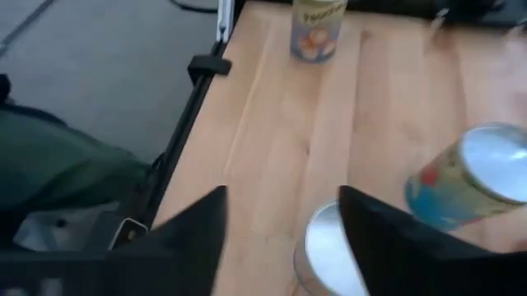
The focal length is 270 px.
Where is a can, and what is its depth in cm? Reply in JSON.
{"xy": [469, 186], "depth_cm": 20.3}
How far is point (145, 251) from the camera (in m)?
0.058
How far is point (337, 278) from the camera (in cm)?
17.0
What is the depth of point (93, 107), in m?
1.497
